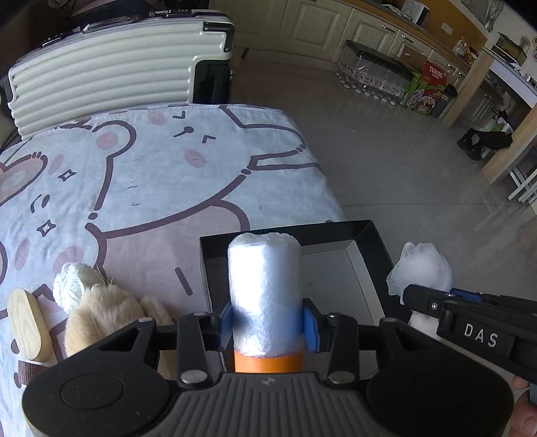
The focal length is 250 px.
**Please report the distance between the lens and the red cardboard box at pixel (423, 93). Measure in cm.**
109.4 cm

